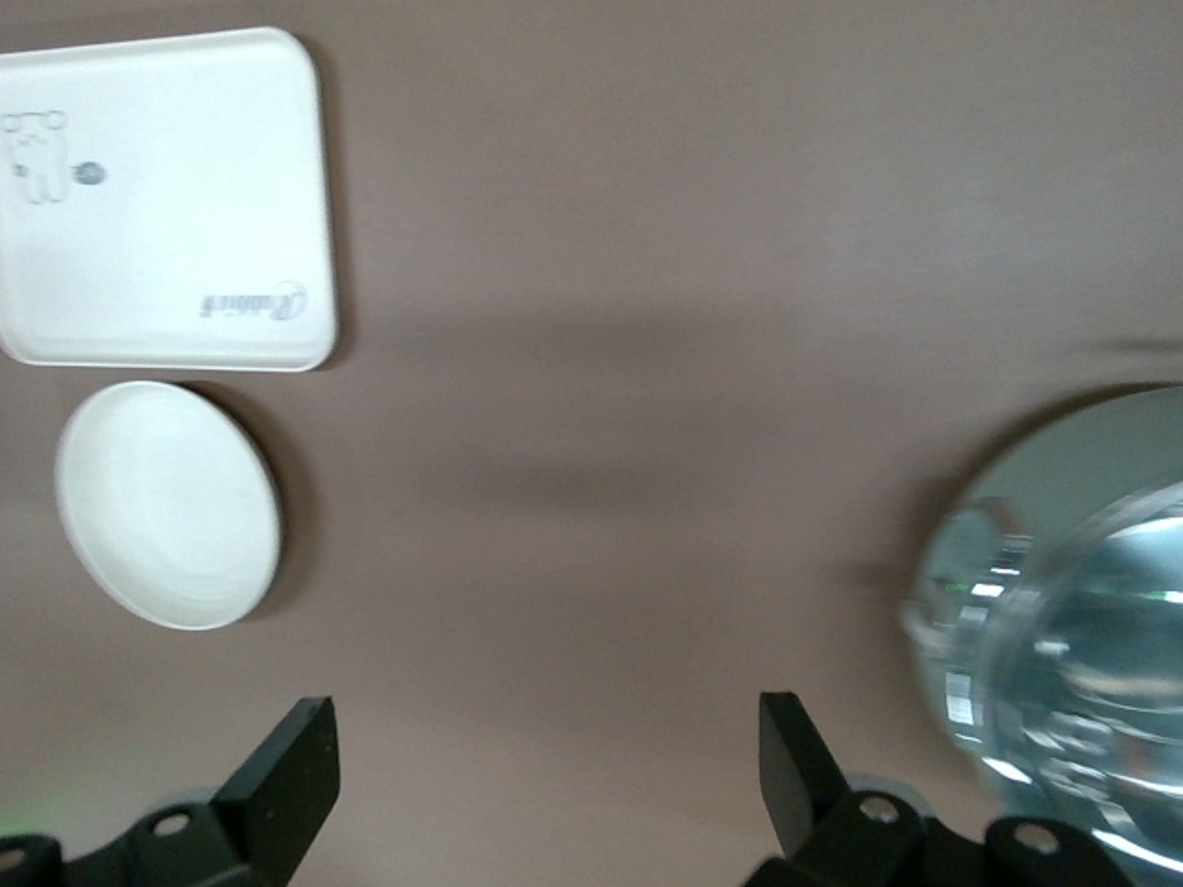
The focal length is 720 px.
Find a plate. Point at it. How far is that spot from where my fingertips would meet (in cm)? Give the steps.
Where the fingertips would meet: at (549, 706), depth ≈ 16.4 cm
Plate: at (167, 490), depth ≈ 57.1 cm
Ahead = object depth − fingertip depth = 57.1 − 16.4 = 40.7 cm
Right of the fingertips ≈ -33.4 cm
Down from the fingertips ≈ -2.4 cm
Straight-line distance = √(ahead² + right² + down²) = √(40.7² + (-33.4)² + (-2.4)²) = 52.7 cm
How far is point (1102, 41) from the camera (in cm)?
35.1
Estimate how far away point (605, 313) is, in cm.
44.7
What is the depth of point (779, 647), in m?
0.466
